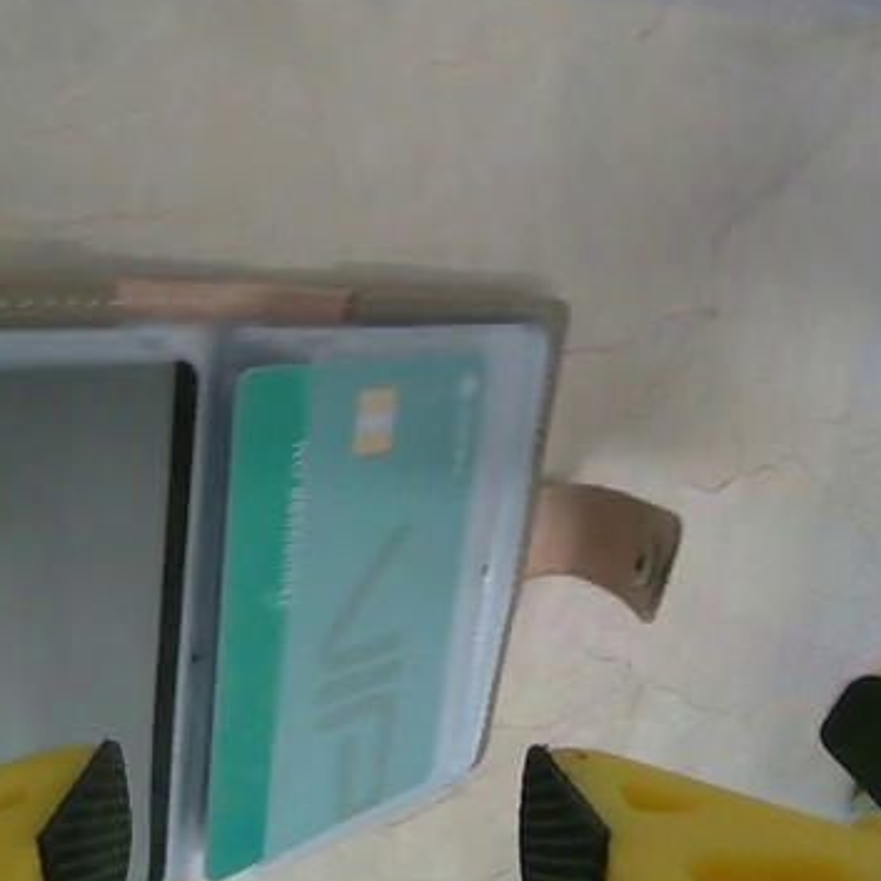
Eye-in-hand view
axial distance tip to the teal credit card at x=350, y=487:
7.0 cm
